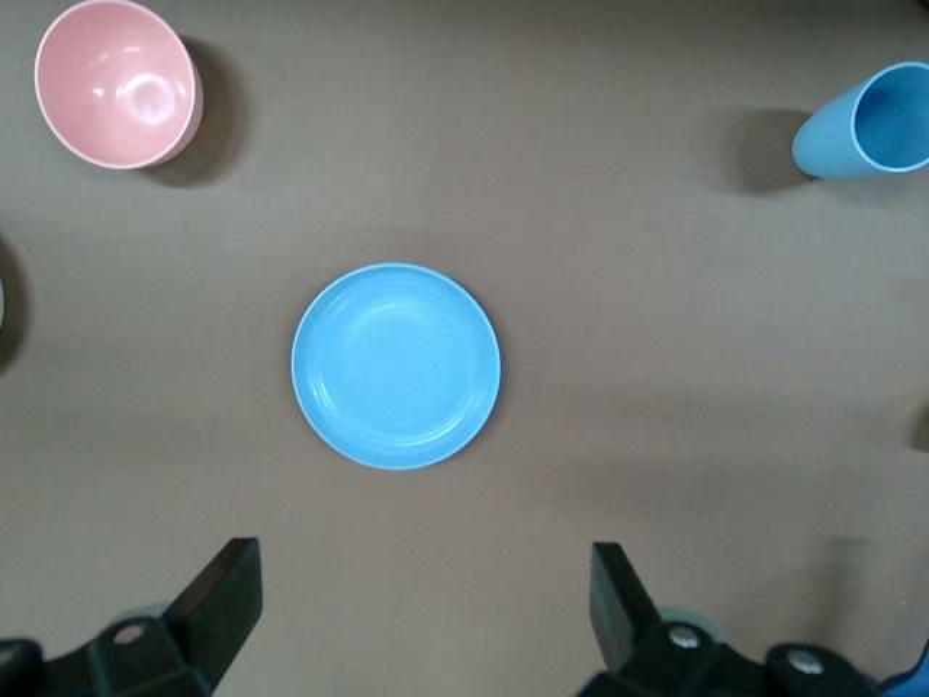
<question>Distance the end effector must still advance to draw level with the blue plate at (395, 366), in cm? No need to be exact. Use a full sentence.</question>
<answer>Projected onto the approach axis, the distance from the fingertips to the blue plate at (395, 366) comes to 39 cm.</answer>
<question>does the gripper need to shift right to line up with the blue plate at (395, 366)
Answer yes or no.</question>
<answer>No</answer>
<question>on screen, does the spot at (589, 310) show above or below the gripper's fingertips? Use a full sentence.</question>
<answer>The spot at (589, 310) appears above the gripper's fingertips in the 2D image.</answer>
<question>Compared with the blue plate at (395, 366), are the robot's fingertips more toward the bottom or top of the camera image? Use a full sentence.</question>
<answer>The robot's fingertips are closer to the bottom edge than the blue plate at (395, 366).</answer>
